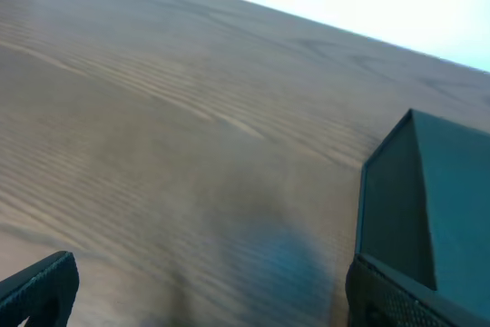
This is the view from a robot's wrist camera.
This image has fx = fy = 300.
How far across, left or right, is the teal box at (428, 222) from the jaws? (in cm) 12.9 right
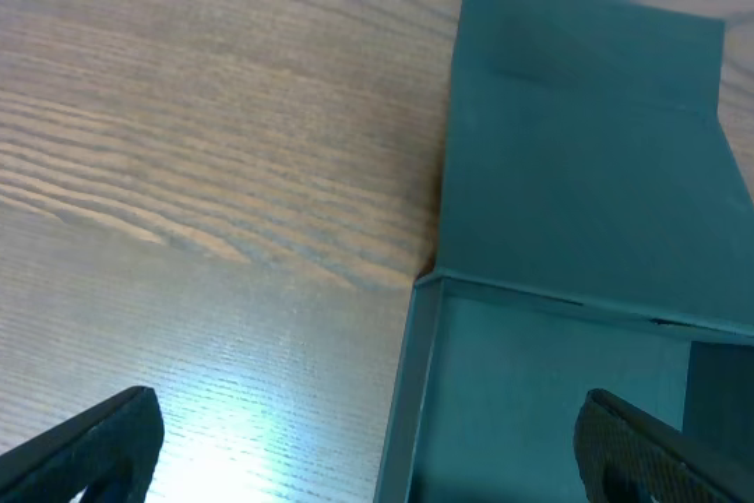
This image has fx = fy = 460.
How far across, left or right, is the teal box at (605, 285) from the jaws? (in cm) 12.9 right
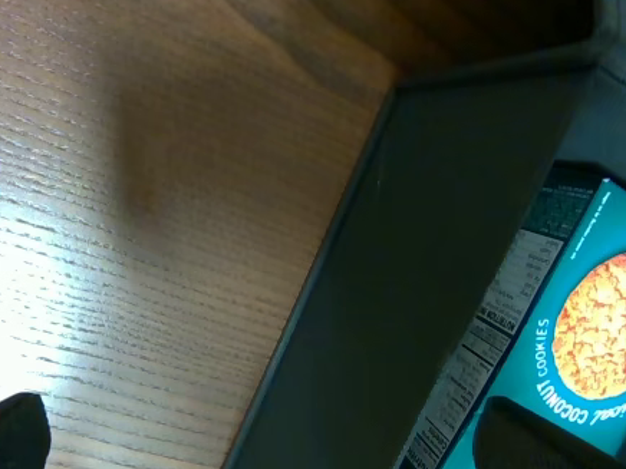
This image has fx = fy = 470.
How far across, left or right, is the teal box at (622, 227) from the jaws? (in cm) 12.7 right
